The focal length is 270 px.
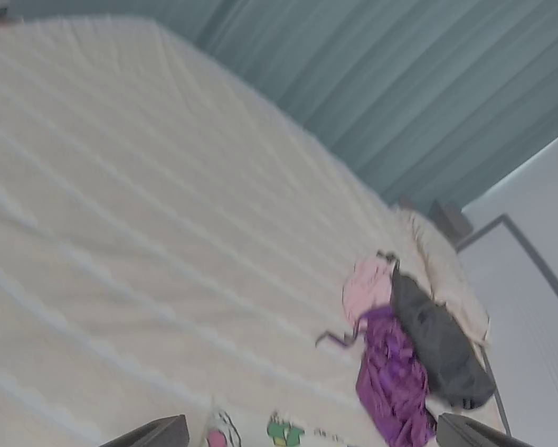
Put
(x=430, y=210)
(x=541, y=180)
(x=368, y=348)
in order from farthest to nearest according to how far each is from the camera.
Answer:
(x=430, y=210), (x=541, y=180), (x=368, y=348)

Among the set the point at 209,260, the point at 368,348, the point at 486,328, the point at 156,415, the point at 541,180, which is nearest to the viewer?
the point at 156,415

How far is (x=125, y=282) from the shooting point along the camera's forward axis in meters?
0.296

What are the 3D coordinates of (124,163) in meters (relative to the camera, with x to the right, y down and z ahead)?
(-0.249, -0.106, 0.427)

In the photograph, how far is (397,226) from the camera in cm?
119.6

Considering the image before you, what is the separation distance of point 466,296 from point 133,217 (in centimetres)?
113.2

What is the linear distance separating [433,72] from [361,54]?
0.370 m

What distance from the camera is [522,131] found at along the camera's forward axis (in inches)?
49.64

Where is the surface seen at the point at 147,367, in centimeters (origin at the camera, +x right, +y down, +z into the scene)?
(-14.0, 14.0, 24.4)

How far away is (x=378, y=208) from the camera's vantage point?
3.829 ft

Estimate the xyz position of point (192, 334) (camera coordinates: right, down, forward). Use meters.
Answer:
(-0.105, 0.126, 0.300)

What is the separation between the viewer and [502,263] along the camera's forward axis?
1093 millimetres

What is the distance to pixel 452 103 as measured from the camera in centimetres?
127.1

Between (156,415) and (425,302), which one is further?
(425,302)

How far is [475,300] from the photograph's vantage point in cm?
97.3

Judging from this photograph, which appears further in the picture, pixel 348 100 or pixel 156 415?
pixel 348 100

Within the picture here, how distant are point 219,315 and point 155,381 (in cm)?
12.1

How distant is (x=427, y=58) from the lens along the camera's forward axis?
46.94 inches

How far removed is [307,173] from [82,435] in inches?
33.15

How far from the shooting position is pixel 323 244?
2.109ft

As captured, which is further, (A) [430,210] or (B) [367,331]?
(A) [430,210]

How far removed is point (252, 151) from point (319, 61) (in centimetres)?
87.6

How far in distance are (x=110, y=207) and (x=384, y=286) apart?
521 mm
